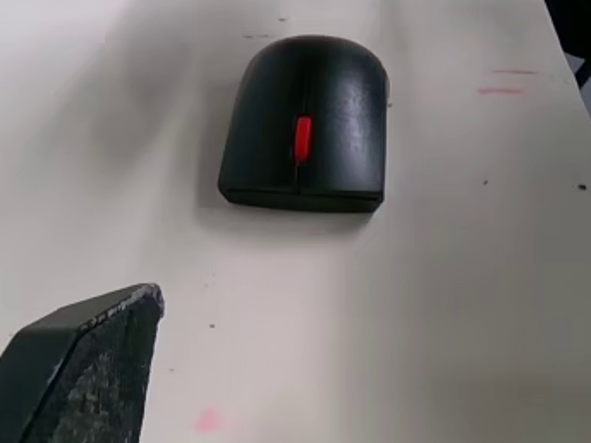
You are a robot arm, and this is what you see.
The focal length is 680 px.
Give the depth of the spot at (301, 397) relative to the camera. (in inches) 7.0 in.
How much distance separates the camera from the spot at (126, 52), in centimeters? 33.0 cm.
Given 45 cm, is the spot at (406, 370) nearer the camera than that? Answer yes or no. Yes.
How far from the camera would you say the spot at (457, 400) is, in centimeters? 17.6 cm.
